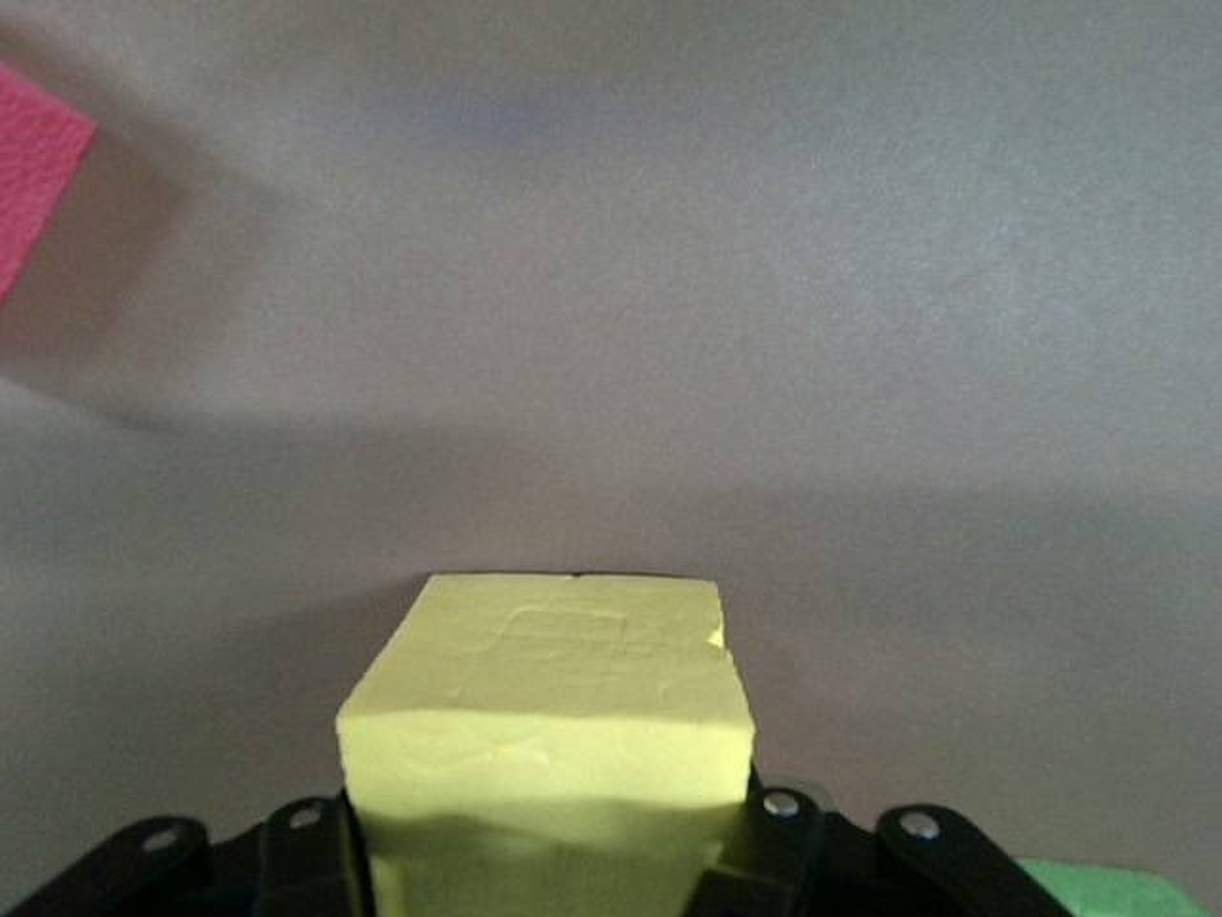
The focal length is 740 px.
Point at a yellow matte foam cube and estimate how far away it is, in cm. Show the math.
Pixel: (545, 734)
Edge pixels: (340, 745), (751, 745)
Size in the image = 751 − 340 = 411 px
Actual size ≈ 5.8 cm
Depth = focal length × actual size ÷ size in the image = 740 × 5.8 ÷ 411 = 10.4 cm
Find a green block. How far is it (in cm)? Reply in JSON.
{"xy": [1089, 889], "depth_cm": 17.6}
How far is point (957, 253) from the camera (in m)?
0.16
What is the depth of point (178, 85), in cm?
15.6
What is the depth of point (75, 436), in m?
0.17
